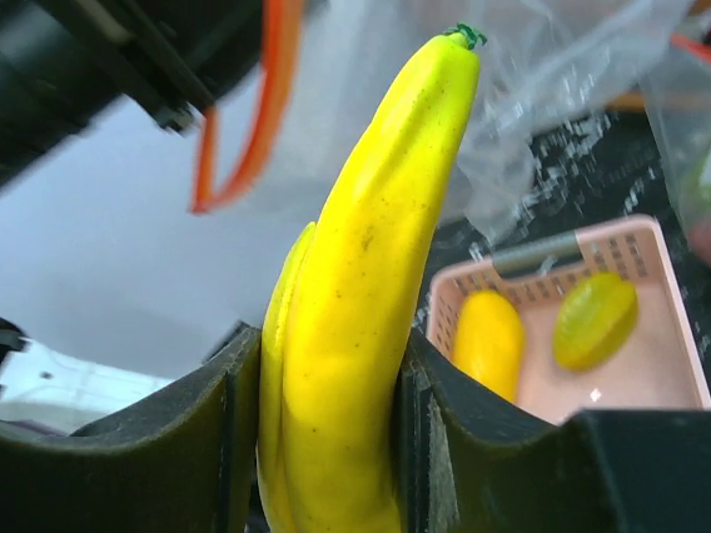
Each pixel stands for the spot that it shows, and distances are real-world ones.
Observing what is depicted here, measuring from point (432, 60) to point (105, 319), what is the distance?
72.4 centimetres

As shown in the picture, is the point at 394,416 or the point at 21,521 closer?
the point at 21,521

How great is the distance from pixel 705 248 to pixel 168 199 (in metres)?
0.622

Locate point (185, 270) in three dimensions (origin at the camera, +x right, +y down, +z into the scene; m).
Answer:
(-0.254, 0.007, 0.739)

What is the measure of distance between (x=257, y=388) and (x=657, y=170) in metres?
0.550

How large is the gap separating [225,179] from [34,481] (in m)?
0.709

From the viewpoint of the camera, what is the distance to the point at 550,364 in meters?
0.464

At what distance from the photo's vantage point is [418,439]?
10.1cm

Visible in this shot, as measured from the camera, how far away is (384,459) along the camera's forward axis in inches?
4.29

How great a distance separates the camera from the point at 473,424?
0.241 feet

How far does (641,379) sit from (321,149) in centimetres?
54.5

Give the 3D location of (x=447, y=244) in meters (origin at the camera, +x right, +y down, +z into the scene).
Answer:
(0.122, -0.029, 0.656)

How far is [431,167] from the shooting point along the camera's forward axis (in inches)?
3.86

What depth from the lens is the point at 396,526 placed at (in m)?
0.111

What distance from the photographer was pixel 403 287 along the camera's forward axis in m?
0.100

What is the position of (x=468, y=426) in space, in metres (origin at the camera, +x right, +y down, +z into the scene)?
(0.017, 0.024, 0.073)

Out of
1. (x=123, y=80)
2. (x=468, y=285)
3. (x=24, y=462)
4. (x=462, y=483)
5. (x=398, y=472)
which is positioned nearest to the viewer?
(x=24, y=462)

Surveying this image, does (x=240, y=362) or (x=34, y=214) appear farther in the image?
(x=34, y=214)

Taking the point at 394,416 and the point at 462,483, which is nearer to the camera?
the point at 462,483

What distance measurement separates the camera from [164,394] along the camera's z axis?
0.296 feet

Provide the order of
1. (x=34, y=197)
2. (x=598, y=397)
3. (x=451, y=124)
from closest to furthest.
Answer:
1. (x=451, y=124)
2. (x=598, y=397)
3. (x=34, y=197)

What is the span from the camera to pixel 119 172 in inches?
25.39

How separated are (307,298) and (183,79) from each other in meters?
0.171
